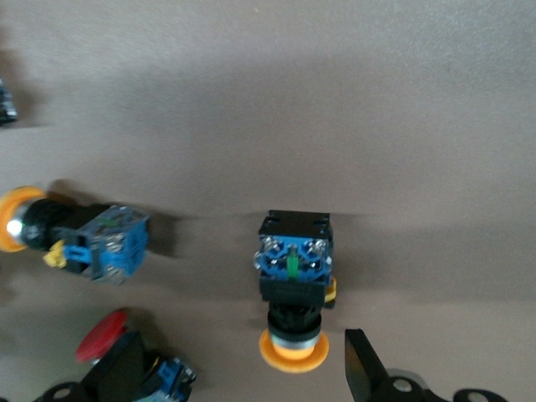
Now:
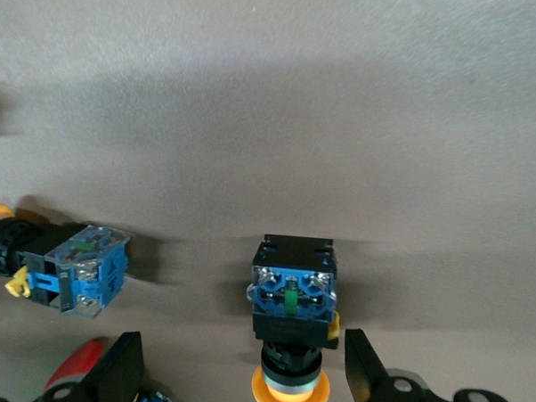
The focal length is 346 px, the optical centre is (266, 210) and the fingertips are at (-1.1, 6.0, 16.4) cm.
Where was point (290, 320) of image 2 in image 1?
[292, 283]
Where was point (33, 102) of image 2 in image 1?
[63, 96]
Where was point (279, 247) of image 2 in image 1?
[281, 220]
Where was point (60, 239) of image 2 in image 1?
[89, 217]
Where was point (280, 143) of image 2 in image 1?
[281, 127]
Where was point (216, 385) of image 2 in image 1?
[228, 349]
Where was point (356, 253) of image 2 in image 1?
[350, 225]
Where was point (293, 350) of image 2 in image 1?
[295, 310]
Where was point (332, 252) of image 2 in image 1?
[329, 224]
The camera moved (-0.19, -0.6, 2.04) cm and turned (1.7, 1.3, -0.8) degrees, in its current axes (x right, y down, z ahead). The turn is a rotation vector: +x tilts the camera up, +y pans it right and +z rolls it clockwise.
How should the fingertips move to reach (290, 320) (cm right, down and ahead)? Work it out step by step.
Match in image 1: (292, 283)
Lens distortion: small
Corrected for the turn = (292, 283) rotated by (-1.7, -1.3, 0.8) degrees = (283, 294)
Shift in y = 294 − 320 = -26 px
Pixels from centre = 294 − 210 = 84 px
Depth = (focal length × move down − pixels from centre × move ahead) / shift = (346 × (-0.6) − 84 × 2.04) / (-26) = (-207.6 − 171.36) / (-26) = -378.96 / (-26) = 14.6 cm
Right of the camera = (x − centre x) × depth / focal length = (290 − 266) × 14.6 / 346 = 1.0 cm
Down from the camera = (y − centre y) × depth / focal length = (320 − 210) × 14.6 / 346 = 4.6 cm
From the fingertips = (right, down, depth) − fingertips = (1.0, 4.6, 14.6) − (-1.1, 6.0, 16.4) = (2.1, -1.4, -1.8) cm
Between the fingers? maybe
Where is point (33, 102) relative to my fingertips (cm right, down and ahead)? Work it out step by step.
Match in image 1: (63, 96)
Lens distortion: small
Corrected for the turn = (63, 96) rotated by (-1.7, -1.3, 0.8) degrees = (56, 103)
Shift in x = 56 − 33 = 23 px
Pixels from centre = 56 − 266 = -210 px
Depth = (focal length × move right − pixels from centre × move ahead) / shift = (346 × (-0.19) − (-210) × 2.04) / 23 = (-65.74 − (-428.4)) / 23 = 362.66 / 23 = 15.8 cm
Right of the camera ≈ -10.8 cm
Down from the camera ≈ -5.0 cm
From the fingertips = (right, down, depth) − fingertips = (-10.8, -5.0, 15.8) − (-1.1, 6.0, 16.4) = (-9.7, -11.0, -0.6) cm
Between the fingers? no
